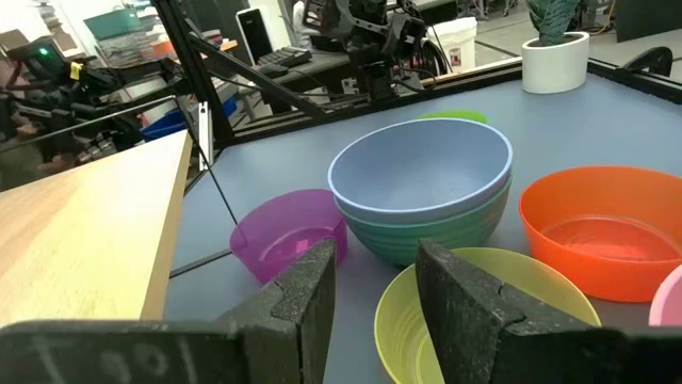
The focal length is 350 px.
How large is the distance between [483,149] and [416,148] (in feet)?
0.23

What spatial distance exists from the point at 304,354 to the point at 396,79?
746 millimetres

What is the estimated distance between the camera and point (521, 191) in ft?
1.27

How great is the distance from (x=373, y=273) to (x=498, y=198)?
138mm

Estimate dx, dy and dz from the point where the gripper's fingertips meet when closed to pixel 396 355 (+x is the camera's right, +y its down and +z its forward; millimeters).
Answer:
(26, 87, 115)

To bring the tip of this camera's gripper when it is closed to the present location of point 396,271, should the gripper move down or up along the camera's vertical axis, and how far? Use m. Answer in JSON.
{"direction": "down", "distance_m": 0.056}

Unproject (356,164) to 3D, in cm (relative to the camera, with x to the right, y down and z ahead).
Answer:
(1.6, -2.9, 35.3)

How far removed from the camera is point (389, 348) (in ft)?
0.72

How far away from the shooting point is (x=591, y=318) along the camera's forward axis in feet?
0.62

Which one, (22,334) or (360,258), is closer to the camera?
(22,334)

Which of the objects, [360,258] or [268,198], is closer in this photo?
[360,258]

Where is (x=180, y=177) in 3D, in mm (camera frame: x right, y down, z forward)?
(-122, -12, 262)

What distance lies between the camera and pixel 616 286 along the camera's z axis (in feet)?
0.76

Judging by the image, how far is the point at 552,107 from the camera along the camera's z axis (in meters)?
0.55

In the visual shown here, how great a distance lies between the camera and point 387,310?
0.23 metres

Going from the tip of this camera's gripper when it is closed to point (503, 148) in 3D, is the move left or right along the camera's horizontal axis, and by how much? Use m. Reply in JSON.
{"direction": "right", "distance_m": 0.123}

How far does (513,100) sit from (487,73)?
0.15 metres

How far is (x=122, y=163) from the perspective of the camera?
1.040 feet

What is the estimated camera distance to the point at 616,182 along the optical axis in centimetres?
28.5

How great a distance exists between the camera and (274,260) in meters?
0.37

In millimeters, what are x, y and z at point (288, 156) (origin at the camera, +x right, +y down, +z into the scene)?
(-102, -72, 667)

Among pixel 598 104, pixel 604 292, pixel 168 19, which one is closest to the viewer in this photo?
pixel 604 292

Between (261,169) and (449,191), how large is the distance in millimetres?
398

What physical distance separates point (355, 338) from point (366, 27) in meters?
0.46

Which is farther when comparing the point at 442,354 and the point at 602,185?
the point at 602,185

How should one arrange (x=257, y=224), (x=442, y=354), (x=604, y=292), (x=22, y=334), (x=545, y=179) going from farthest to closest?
(x=257, y=224)
(x=545, y=179)
(x=604, y=292)
(x=442, y=354)
(x=22, y=334)

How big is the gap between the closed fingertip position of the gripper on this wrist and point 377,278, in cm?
22.9
